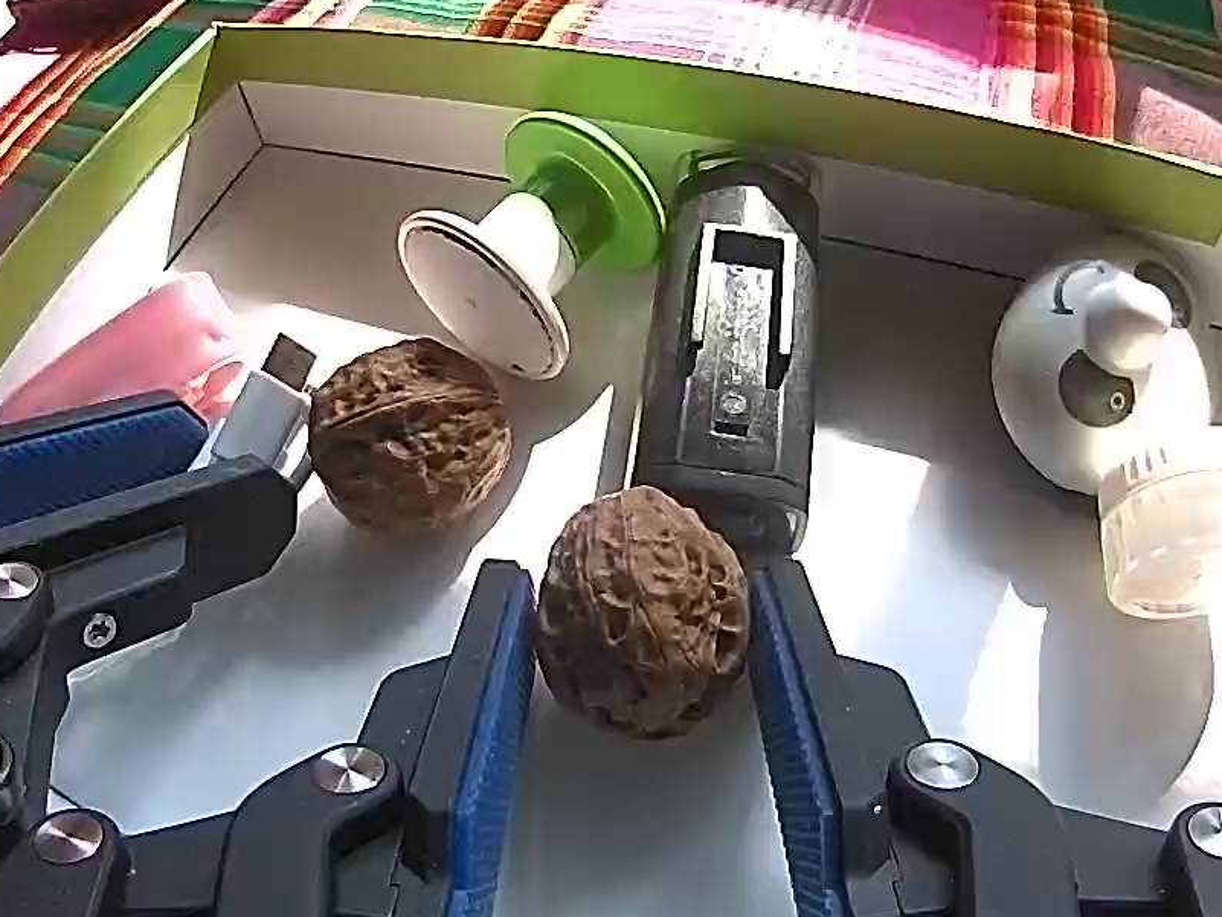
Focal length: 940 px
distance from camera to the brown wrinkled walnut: 10.3 centimeters.
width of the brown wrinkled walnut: 2.6 centimeters.
